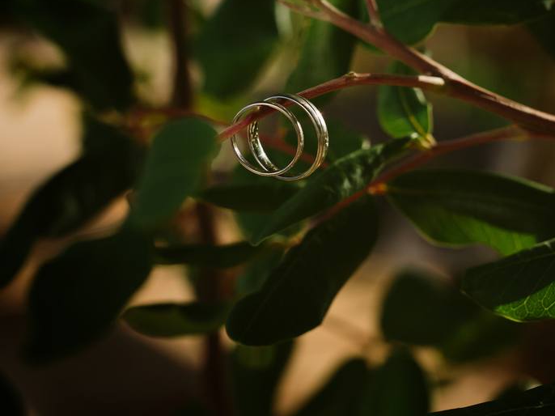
Question: In the real world, how wide is the pair of wedding rings?
Answer: ~2.4 centimeters

Question: How far off is the branch at pixel (342, 85) from whoever took this picture?
Answer: ~27.3 centimeters

